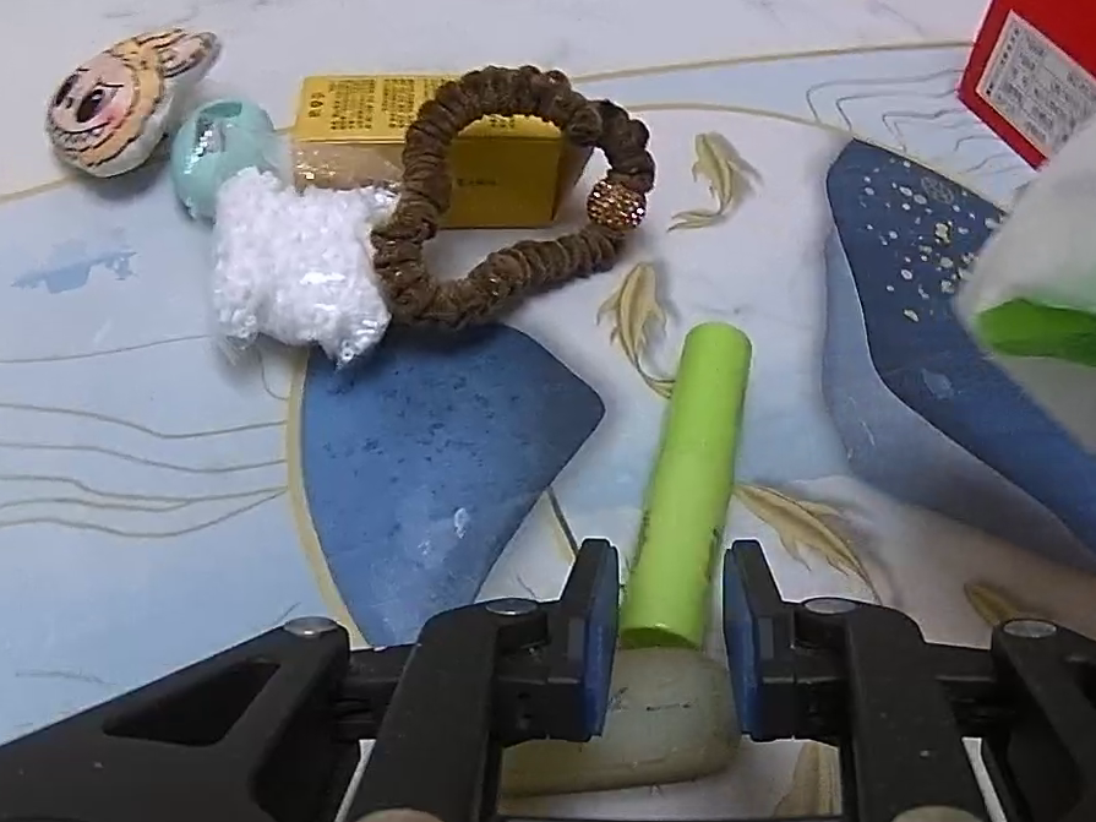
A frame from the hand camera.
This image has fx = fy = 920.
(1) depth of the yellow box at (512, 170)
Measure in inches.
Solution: approximately 9 inches
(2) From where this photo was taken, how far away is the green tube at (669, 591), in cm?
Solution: approximately 17 centimeters
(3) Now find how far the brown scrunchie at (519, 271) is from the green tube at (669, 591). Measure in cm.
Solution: approximately 9 centimeters
